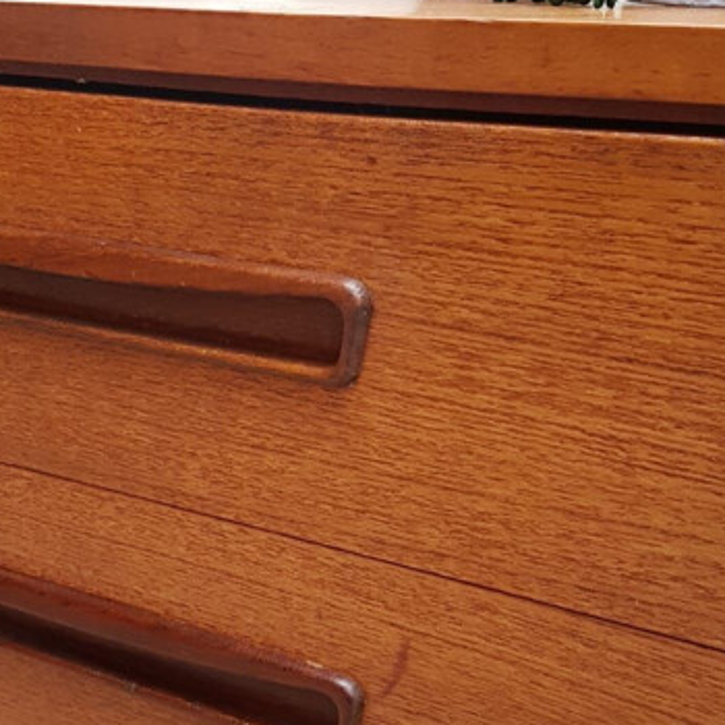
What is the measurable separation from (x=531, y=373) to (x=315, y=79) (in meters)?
0.11

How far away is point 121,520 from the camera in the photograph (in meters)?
0.47

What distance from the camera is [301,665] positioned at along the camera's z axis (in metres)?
0.44

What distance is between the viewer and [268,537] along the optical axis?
1.43ft

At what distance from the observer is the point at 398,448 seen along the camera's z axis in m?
0.40

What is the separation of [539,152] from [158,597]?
0.70 ft

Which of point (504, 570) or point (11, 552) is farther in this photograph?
point (11, 552)

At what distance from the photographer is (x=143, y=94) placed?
43 centimetres

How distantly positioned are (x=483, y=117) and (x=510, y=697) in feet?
0.57

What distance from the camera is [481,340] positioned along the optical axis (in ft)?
1.26

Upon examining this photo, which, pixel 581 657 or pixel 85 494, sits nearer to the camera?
pixel 581 657

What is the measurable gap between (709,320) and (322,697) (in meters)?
0.19

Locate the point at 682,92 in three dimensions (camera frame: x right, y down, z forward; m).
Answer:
(0.08, -0.07, 0.34)

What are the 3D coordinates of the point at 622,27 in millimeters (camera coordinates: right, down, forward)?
(66, -85, 347)

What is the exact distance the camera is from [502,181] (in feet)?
1.22

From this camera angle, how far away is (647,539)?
373 mm

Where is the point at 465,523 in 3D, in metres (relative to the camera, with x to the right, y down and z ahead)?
(0.03, 0.05, 0.40)

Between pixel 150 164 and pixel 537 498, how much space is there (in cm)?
16

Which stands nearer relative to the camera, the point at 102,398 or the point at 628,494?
the point at 628,494

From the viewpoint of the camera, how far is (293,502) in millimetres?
428

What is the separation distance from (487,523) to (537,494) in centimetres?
2
